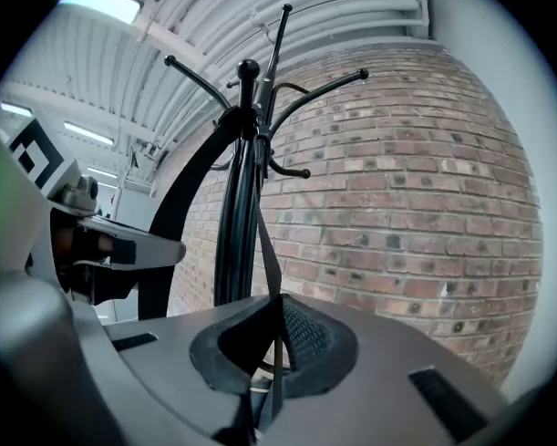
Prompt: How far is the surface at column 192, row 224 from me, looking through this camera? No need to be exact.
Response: 35 inches

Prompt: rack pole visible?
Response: Yes

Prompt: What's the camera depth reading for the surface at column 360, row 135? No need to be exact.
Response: 16 inches

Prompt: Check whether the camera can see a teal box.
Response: No

